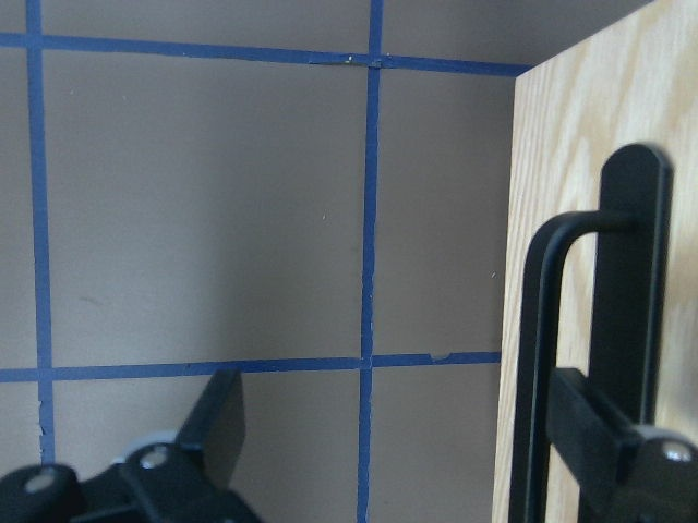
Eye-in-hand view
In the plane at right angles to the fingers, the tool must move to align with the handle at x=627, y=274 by 9.6 centimeters to the right and 2.2 centimeters up.
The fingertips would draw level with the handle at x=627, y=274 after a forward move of 5.5 centimeters.
